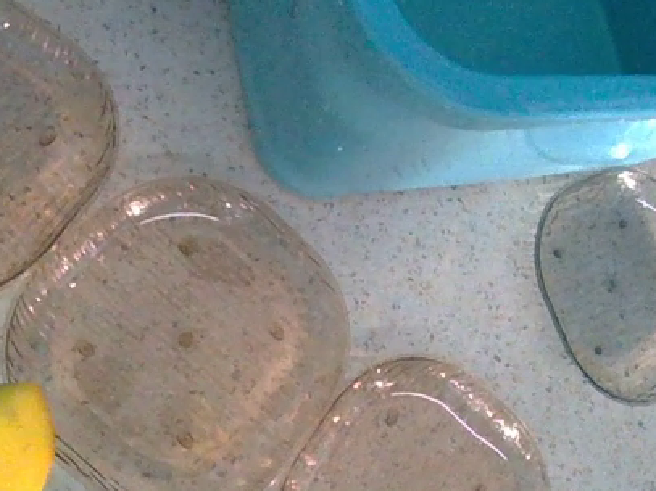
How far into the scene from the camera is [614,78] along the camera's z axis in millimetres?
194

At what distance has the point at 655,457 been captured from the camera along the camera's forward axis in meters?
0.395

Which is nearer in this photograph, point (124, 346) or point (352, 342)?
point (124, 346)

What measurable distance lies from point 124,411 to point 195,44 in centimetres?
19.4

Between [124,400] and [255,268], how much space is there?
3.44 inches

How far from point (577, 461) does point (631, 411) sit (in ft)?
0.174

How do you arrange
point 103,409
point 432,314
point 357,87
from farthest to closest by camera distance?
point 432,314
point 103,409
point 357,87

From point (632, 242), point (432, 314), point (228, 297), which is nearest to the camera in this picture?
point (228, 297)

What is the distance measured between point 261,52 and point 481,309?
19.5 cm

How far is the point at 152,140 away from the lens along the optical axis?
324 mm

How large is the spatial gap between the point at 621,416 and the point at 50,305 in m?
0.335

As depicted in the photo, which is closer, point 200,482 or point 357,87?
point 357,87

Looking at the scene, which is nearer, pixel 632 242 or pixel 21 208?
pixel 21 208

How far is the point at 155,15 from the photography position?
33.8 centimetres

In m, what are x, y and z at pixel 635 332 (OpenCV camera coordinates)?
(0.202, 0.057, 0.408)

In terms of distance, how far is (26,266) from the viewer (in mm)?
278

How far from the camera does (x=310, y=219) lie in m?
0.346

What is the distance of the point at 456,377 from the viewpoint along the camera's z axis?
336mm

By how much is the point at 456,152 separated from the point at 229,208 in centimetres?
11.9

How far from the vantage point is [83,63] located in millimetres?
301

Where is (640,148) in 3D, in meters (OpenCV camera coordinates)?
(0.178, -0.055, 0.347)

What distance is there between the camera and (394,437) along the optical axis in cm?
33.9

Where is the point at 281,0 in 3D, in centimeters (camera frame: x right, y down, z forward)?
(-2.0, -10.3, 25.6)
